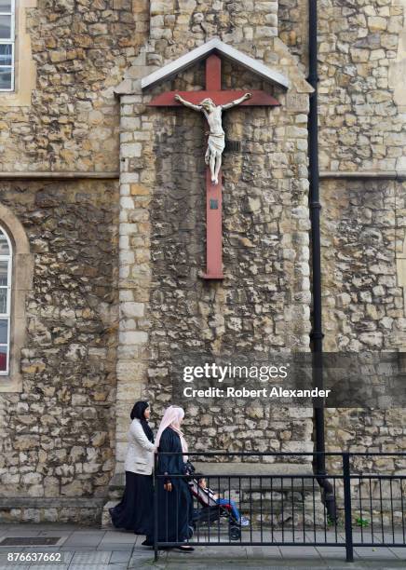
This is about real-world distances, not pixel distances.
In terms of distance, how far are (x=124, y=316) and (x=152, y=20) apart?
4.10 metres

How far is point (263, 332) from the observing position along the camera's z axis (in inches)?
409

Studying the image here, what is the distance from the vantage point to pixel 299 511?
9.77 meters

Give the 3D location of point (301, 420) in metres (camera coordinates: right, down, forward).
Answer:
(1.26, 1.73, 10.21)

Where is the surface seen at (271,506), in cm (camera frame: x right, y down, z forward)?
(78, 253, 912)

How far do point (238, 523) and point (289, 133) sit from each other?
5.17 meters

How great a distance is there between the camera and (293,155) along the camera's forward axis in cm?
1073

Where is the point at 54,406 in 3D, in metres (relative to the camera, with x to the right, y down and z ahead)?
(-2.00, 1.64, 10.74)

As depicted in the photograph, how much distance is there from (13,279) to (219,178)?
315 cm

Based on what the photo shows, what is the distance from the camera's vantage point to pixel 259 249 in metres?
10.5

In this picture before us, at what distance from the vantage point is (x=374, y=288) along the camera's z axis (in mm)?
11094

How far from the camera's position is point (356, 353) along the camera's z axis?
11.0 metres

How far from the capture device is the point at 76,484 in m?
10.6

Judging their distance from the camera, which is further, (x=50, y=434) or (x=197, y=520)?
(x=50, y=434)

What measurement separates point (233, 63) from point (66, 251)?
344cm

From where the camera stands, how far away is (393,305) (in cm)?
1106

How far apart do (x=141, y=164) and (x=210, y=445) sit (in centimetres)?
381

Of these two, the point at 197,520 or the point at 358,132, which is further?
the point at 358,132

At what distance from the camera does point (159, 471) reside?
330 inches

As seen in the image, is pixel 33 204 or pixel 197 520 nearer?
pixel 197 520

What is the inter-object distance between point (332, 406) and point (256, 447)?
135 centimetres
